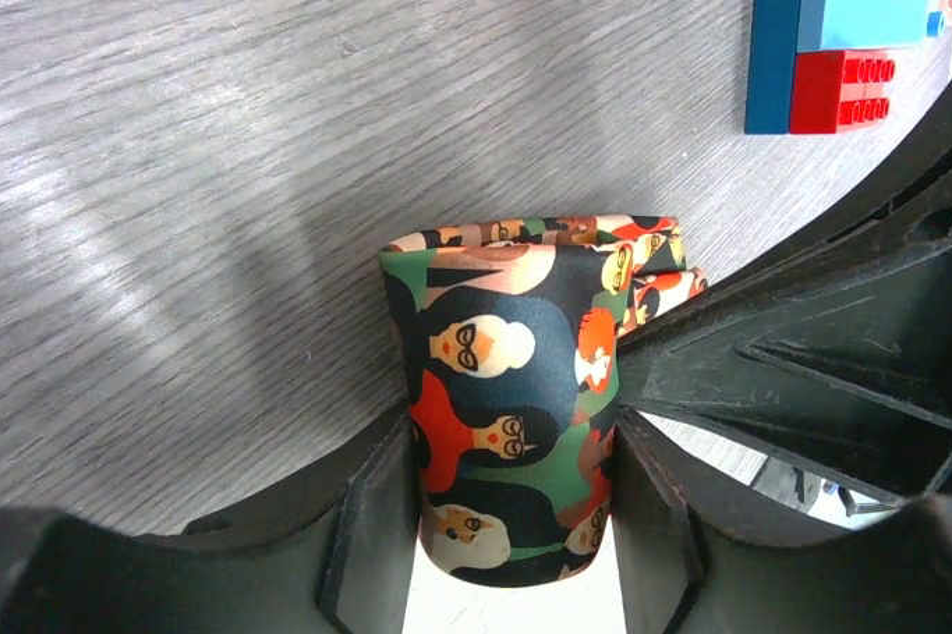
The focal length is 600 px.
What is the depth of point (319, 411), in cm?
14.2
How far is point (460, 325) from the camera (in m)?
0.11
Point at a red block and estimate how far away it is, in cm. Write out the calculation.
Pixel: (841, 77)
Edge pixels: (842, 50), (842, 131)
Size in pixels = 131 − 50 = 81 px
Real size ≈ 3.1 cm
Distance = focal length × real size ÷ size in pixels = 600 × 3.1 ÷ 81 = 23.0 cm
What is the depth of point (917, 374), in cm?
13.9
